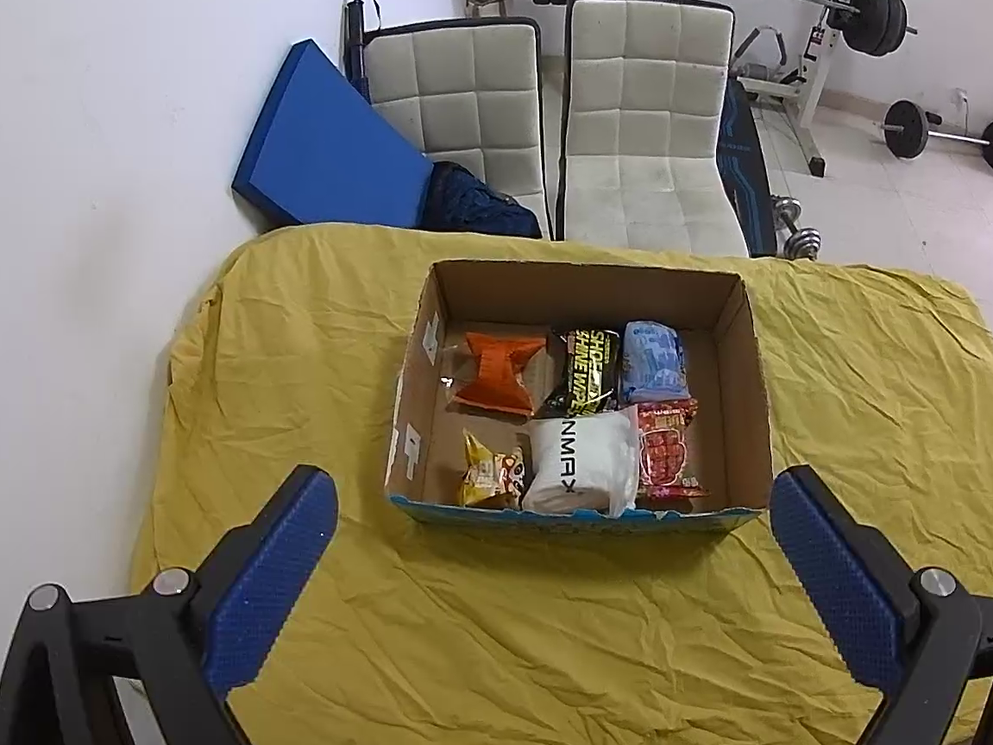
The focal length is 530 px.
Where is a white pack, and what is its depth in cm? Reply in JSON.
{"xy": [582, 457], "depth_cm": 46.1}
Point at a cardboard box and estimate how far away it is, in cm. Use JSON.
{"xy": [501, 298], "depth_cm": 57.5}
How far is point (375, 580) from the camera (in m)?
0.437
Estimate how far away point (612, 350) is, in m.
0.575
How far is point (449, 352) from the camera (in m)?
0.581
